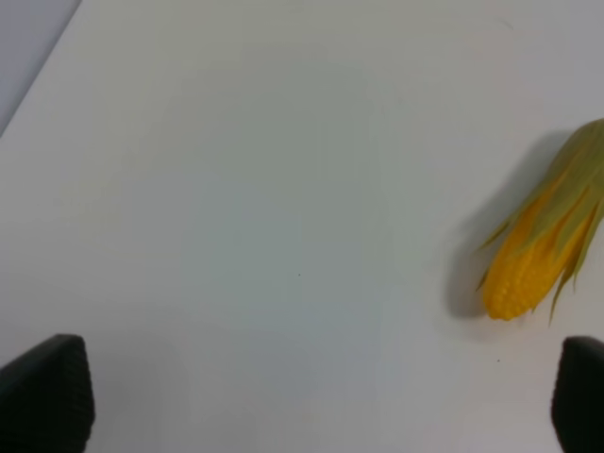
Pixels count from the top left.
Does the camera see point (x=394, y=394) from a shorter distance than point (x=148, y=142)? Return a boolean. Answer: True
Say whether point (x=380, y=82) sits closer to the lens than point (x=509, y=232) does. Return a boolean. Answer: False
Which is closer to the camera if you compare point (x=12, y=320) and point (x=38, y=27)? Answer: point (x=12, y=320)
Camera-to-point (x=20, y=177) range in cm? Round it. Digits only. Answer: 43
